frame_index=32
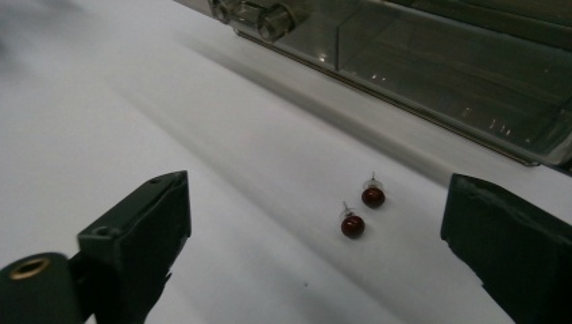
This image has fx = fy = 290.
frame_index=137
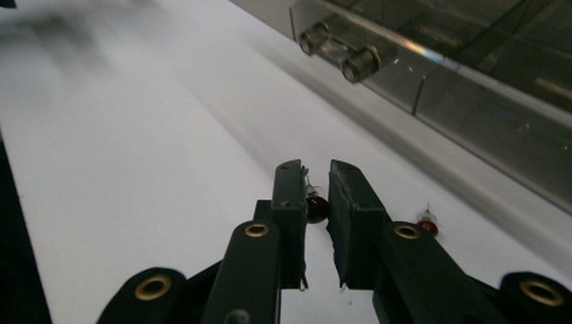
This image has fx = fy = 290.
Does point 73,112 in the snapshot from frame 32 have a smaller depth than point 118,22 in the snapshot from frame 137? yes
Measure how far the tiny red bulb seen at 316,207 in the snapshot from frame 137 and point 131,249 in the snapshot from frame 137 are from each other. ~13.5 centimetres
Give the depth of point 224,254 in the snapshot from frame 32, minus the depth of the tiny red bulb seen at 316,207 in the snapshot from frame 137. 5.2 centimetres
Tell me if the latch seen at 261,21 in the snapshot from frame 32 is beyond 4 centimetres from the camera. yes
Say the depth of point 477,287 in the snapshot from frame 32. ~12.5 centimetres
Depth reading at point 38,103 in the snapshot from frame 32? ~23.2 centimetres
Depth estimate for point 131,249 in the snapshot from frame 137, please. ~17.3 centimetres
